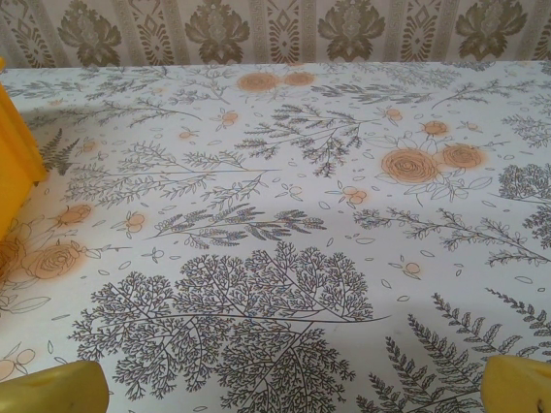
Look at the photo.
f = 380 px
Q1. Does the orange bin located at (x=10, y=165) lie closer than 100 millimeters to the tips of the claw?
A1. no

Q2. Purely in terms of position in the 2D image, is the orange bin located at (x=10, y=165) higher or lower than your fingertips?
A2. higher

